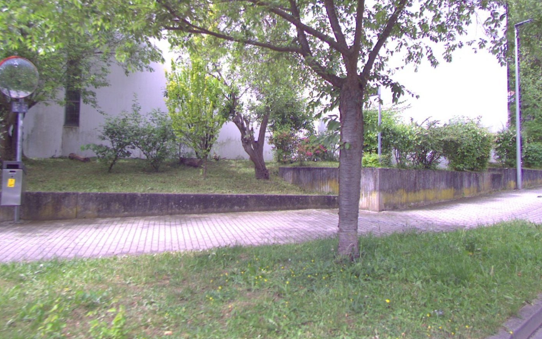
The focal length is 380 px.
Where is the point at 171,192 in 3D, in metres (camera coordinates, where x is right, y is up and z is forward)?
(-2.28, -0.50, 8.70)

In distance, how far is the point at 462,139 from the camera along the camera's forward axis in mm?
11204

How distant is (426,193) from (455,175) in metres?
1.92

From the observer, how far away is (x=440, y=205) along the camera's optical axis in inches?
398

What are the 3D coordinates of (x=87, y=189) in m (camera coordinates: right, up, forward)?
(-4.11, -0.43, 8.45)

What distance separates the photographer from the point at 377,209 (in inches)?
363

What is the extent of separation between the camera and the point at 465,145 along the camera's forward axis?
478 inches

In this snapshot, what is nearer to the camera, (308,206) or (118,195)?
(118,195)

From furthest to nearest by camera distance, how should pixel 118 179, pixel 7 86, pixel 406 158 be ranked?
pixel 406 158 → pixel 118 179 → pixel 7 86

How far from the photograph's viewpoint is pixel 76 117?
574 inches

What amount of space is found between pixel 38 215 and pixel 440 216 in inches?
334

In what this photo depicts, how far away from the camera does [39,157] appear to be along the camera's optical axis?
1305 centimetres

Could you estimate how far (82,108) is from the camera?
14433 millimetres

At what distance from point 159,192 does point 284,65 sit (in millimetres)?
3971

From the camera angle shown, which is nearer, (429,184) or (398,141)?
(398,141)

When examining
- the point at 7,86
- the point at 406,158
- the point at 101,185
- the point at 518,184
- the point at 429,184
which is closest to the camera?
the point at 7,86

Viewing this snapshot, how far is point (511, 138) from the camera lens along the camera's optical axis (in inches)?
590

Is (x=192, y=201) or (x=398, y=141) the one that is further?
(x=398, y=141)

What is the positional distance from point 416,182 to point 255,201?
438 centimetres

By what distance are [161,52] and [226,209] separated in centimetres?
555

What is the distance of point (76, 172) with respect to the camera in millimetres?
10202

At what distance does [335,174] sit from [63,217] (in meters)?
6.57

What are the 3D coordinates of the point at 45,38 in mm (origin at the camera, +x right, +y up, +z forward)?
(-2642, 1471, 4293)
